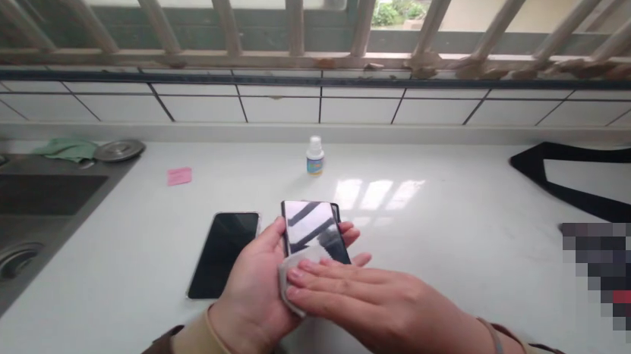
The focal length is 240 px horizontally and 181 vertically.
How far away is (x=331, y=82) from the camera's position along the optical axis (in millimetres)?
401

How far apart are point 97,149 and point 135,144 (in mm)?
67

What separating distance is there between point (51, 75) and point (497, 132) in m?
0.840

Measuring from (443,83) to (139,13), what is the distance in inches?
19.25

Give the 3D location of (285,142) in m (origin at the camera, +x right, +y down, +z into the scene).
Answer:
(-0.060, -0.092, 0.474)

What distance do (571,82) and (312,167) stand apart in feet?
1.579

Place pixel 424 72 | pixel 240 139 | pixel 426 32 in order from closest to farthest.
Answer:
pixel 426 32
pixel 424 72
pixel 240 139

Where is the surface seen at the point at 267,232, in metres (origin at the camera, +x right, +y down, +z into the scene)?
(-0.053, 0.081, 0.278)

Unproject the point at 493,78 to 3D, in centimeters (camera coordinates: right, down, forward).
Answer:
(30.1, -22.2, 39.6)

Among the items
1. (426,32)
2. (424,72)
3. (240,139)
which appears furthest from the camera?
(240,139)

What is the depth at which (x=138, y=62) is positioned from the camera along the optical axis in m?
0.375

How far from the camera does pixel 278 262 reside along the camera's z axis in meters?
0.250

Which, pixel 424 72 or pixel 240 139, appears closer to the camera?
pixel 424 72

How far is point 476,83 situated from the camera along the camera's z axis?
0.404 meters

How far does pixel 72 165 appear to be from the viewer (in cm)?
47.4

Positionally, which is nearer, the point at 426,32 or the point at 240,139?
the point at 426,32

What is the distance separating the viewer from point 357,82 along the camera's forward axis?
1.314ft

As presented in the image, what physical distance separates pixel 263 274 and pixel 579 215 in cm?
51.0

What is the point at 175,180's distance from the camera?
452 millimetres

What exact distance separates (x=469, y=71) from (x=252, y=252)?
47.6cm

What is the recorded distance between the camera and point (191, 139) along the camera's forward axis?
0.496 metres

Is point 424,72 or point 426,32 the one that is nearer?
point 426,32

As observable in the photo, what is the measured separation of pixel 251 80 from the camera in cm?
39.7
